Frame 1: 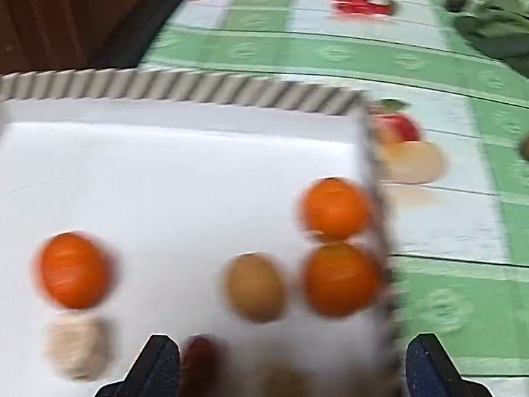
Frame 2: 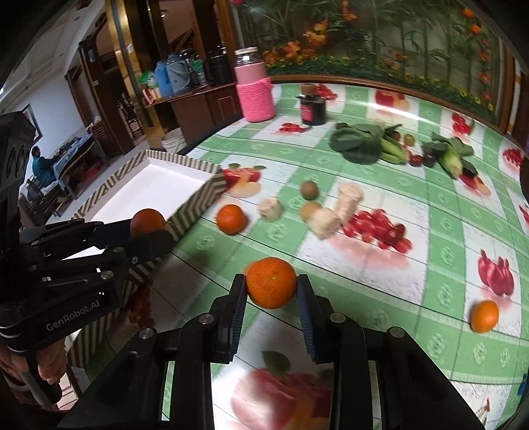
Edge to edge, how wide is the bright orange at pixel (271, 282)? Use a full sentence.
The breadth of the bright orange at pixel (271, 282) is about 1.1 inches.
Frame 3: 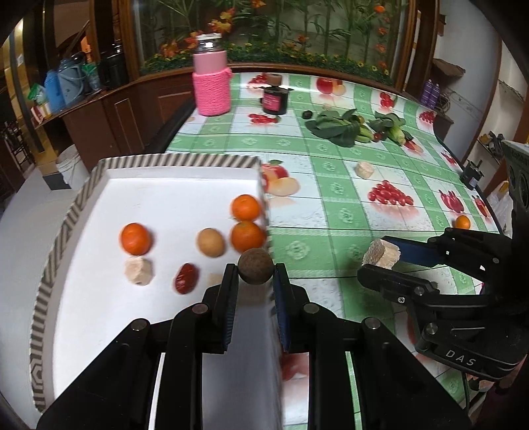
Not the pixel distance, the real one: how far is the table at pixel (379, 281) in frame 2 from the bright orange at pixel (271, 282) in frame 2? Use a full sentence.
distance from the table at pixel (379, 281) in frame 2 to the bright orange at pixel (271, 282) in frame 2 is roughly 4.6 inches
